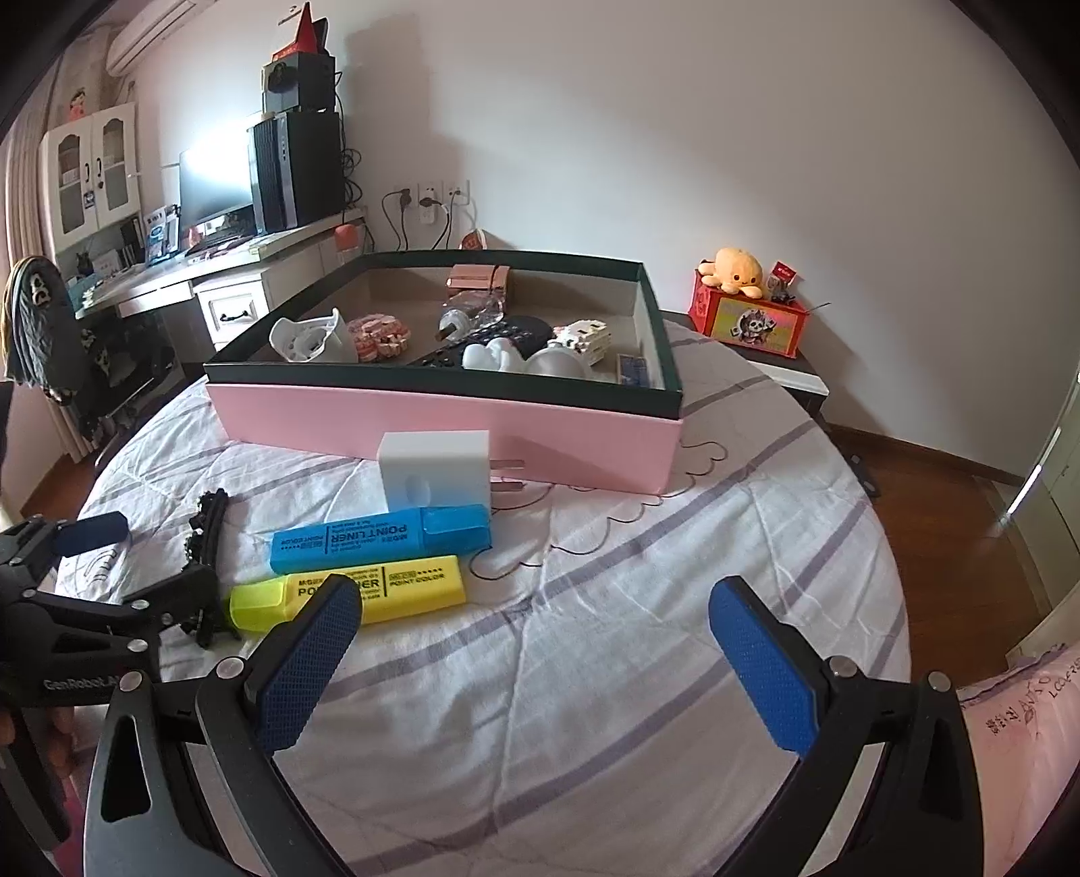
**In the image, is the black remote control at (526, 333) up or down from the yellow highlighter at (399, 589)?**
up

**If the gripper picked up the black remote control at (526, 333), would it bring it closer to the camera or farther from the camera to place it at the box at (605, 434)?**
closer

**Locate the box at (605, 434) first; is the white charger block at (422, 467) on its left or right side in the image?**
left

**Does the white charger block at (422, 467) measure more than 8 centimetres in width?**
Nope

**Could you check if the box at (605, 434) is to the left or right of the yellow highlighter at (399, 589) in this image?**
right

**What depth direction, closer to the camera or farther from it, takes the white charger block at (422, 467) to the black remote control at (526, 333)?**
farther

